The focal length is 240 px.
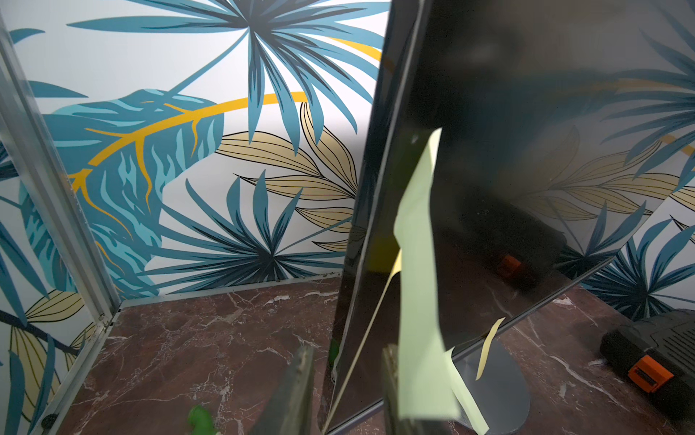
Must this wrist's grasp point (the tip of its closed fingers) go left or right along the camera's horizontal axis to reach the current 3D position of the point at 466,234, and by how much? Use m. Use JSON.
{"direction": "right", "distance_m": 0.064}

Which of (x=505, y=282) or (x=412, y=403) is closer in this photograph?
(x=412, y=403)

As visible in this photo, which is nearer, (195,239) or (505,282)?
(505,282)

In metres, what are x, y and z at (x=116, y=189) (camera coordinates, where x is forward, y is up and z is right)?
(0.408, 0.042, -0.387)

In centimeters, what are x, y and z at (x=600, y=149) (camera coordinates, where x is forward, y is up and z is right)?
(15.2, 4.0, 16.0)

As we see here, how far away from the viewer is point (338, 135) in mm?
487

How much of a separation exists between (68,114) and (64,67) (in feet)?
0.190

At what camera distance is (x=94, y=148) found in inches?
14.75

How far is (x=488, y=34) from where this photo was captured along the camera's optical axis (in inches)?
2.84

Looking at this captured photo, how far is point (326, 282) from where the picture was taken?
58.5cm

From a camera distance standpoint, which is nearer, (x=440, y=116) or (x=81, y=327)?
(x=440, y=116)

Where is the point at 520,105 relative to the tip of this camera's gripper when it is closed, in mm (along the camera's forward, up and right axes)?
(2, 92, 69)

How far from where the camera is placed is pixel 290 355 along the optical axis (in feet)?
1.396

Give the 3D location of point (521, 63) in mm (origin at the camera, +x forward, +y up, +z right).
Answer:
(85, 50, 61)

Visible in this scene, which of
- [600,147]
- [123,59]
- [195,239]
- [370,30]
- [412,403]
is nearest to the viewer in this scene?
[412,403]

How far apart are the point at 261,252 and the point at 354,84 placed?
14.99 inches

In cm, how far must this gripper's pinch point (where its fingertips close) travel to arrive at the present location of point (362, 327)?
3.4

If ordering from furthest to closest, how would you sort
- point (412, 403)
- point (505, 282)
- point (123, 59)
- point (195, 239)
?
point (195, 239), point (123, 59), point (505, 282), point (412, 403)

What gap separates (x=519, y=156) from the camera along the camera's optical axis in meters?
0.114

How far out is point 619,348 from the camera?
0.466 metres

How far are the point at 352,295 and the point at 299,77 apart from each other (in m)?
0.412

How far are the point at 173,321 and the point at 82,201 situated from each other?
0.241m

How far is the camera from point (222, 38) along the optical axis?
36.5 centimetres

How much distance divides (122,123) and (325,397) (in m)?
0.461

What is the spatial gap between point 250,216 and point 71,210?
0.268m

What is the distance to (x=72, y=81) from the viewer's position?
33.4cm

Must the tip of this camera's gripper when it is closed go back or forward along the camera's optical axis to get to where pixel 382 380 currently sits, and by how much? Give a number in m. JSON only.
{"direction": "forward", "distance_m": 0.089}
